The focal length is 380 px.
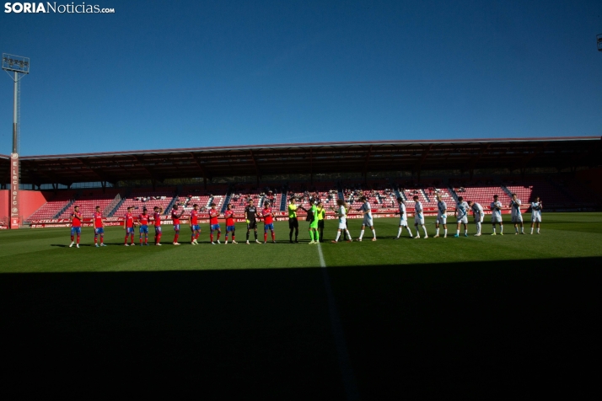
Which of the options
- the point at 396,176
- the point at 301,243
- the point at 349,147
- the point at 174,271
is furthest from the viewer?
the point at 396,176

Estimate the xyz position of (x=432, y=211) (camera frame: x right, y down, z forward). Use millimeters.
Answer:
(14029, 1210, 39875)

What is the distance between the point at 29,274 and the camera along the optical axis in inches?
353

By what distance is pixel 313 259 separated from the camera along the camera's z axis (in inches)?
403

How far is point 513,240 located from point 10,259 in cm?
1703

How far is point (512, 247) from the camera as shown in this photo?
38.3ft

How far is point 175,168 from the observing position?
47.4m

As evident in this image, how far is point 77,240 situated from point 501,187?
46780mm

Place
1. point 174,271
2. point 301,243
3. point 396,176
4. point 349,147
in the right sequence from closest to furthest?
point 174,271 → point 301,243 → point 349,147 → point 396,176

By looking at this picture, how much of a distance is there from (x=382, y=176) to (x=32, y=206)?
4493cm

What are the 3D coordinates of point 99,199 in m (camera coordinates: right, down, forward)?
(-26.42, -0.17, 49.28)

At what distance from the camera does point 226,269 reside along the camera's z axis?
894cm

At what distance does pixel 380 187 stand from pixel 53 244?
38.0 m

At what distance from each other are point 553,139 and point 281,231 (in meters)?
34.3

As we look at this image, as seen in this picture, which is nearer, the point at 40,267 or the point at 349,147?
the point at 40,267

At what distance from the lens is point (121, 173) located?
49125 mm

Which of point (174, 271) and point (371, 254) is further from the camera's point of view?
point (371, 254)

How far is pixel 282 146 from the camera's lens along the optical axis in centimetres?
4041

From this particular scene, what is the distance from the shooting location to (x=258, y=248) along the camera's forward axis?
43.4 feet

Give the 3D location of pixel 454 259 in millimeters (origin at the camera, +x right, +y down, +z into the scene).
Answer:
(3841, 1492, 9414)

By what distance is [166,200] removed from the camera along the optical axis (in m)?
47.5

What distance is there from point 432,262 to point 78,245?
14.9 meters

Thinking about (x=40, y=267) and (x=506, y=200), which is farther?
(x=506, y=200)
